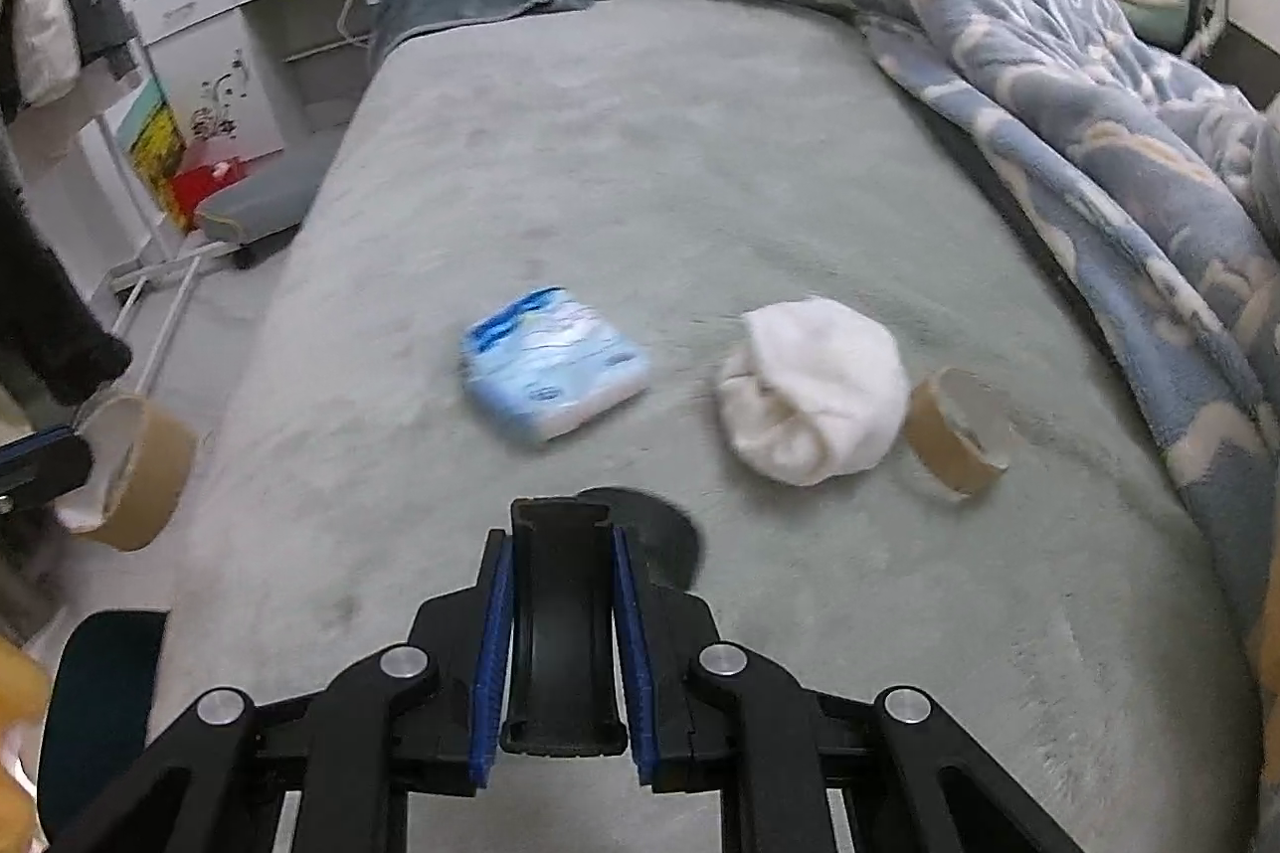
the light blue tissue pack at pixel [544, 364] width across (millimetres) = 63
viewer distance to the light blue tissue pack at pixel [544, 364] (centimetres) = 24
